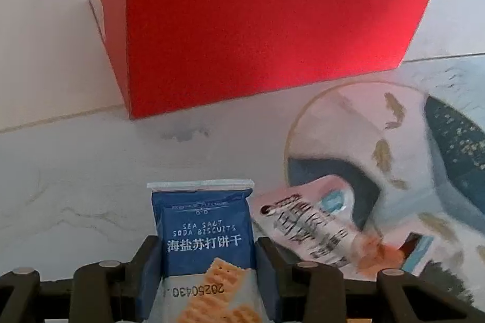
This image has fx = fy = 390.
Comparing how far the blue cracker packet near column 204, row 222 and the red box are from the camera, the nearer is the blue cracker packet.
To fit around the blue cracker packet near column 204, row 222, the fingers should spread 4 cm.
